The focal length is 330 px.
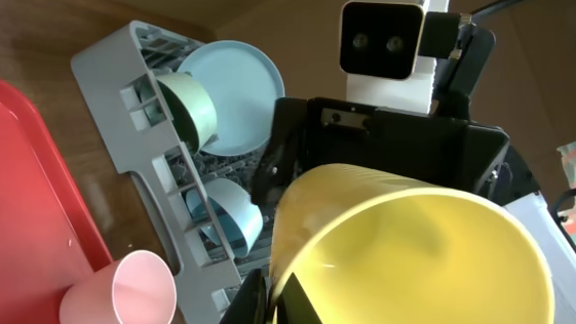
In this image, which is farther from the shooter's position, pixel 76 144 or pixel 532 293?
pixel 76 144

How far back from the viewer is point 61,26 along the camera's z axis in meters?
0.42

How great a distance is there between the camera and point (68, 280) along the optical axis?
31.1 cm

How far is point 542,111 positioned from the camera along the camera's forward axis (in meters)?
0.78

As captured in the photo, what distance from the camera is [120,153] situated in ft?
1.36

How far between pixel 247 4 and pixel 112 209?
2.154 ft

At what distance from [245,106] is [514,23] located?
646 mm

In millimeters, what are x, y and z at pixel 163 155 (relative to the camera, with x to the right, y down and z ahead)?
(-154, -8, 405)

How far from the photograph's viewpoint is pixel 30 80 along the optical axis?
35.6 centimetres

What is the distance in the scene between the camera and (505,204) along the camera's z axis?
0.878 ft

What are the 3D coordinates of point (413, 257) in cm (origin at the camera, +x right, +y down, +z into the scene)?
(4.8, 3.7, 12.9)

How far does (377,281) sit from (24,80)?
1.347ft

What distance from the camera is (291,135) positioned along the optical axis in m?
0.18

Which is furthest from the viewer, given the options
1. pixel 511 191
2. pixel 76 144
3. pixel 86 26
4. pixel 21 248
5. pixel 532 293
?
pixel 86 26

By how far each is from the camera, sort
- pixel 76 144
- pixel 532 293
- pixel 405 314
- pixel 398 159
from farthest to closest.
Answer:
pixel 76 144 > pixel 398 159 > pixel 405 314 > pixel 532 293

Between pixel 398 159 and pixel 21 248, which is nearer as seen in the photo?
pixel 398 159

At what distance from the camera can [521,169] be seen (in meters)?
0.26

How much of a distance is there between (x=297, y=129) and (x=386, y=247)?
0.269ft

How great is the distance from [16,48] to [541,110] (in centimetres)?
97.4

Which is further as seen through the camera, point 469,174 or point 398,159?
point 398,159

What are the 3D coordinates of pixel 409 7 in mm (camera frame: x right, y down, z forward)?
(59, -76, 165)

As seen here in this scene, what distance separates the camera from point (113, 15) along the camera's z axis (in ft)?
1.75
